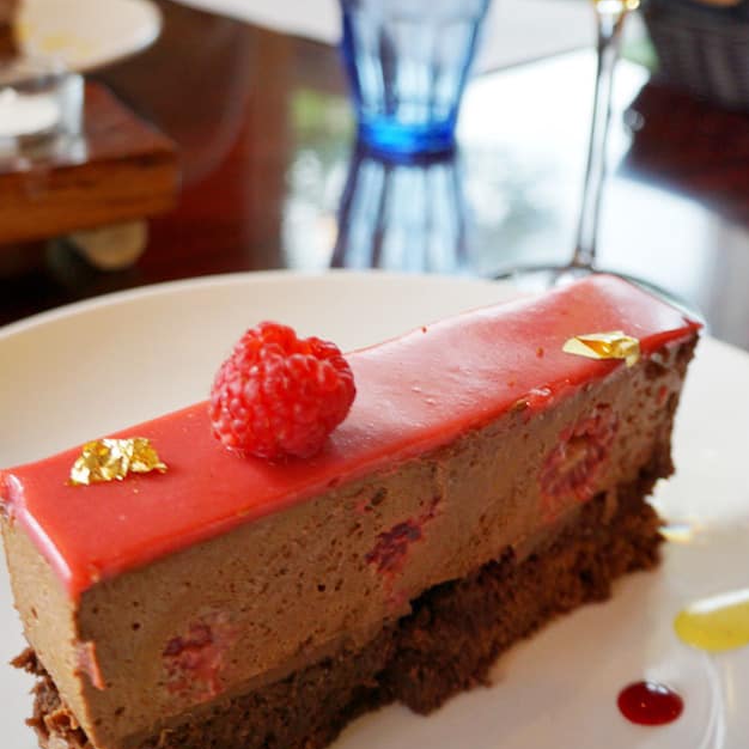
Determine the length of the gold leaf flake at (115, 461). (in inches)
Approx. 0.6 inches.
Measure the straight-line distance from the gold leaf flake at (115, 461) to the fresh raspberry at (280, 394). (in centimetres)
Approx. 2.9 centimetres.
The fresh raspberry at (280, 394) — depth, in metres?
Approx. 0.306 metres.
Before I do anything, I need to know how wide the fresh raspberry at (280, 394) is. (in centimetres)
Approx. 2.3 centimetres.
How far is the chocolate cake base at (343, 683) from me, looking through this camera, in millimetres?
Approx. 332 millimetres.
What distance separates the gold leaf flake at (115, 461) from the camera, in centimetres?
Approx. 30.6 centimetres.
